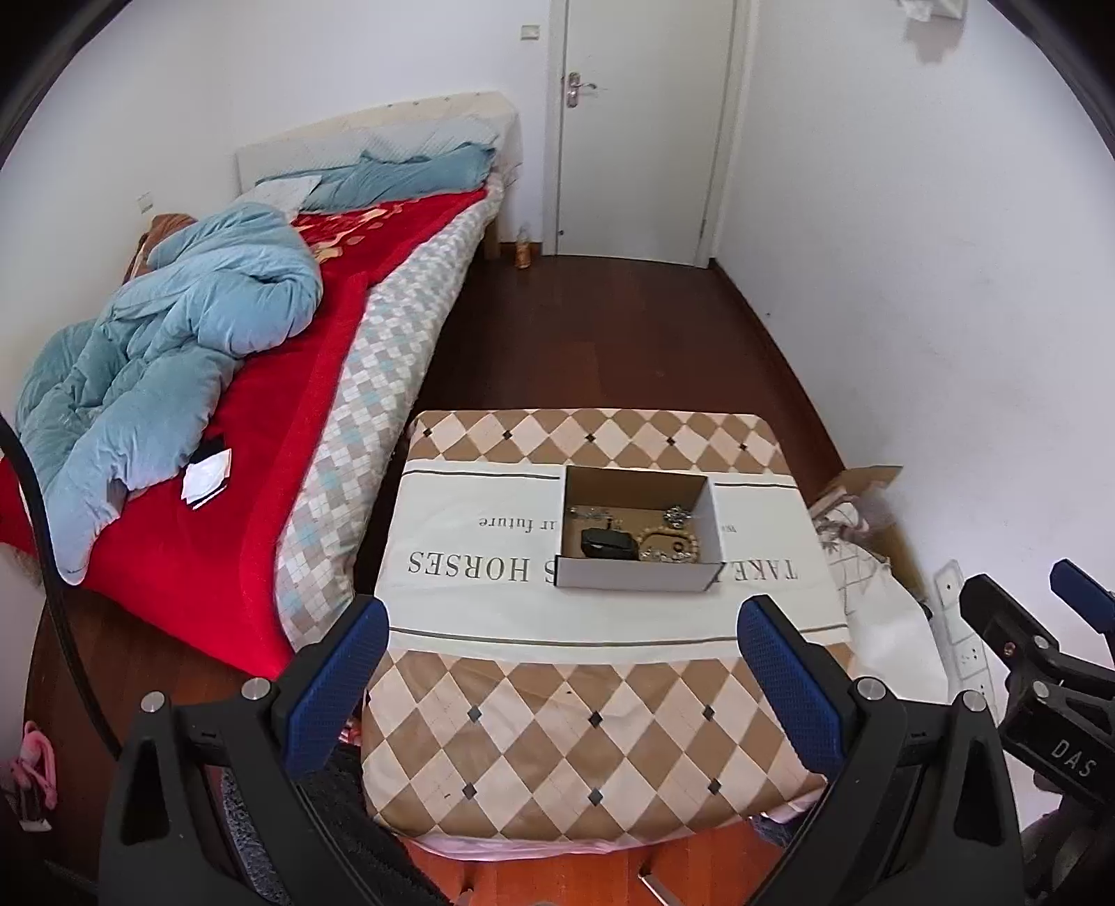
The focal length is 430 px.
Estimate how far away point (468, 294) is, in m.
1.81
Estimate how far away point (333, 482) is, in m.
0.53
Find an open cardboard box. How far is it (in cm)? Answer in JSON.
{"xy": [638, 579], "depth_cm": 44.4}
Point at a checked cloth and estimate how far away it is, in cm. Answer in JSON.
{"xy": [593, 725], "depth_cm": 37.0}
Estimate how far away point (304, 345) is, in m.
0.67
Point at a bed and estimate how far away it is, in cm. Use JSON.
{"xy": [279, 391], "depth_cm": 59.3}
